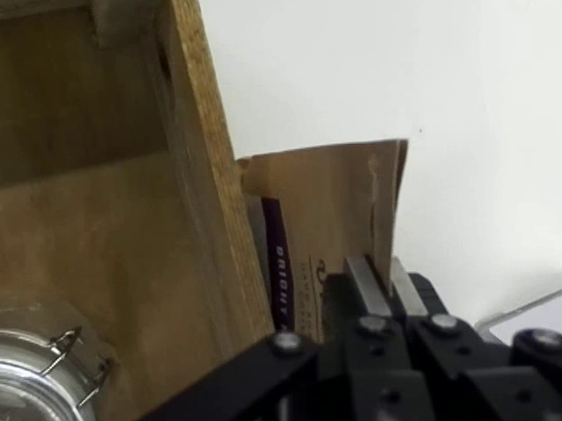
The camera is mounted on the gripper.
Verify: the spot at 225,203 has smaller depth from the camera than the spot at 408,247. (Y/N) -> Y
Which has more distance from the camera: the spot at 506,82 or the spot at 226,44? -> The spot at 506,82
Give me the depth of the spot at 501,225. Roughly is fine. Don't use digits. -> Forty-three centimetres
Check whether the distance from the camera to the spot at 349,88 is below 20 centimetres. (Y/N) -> N
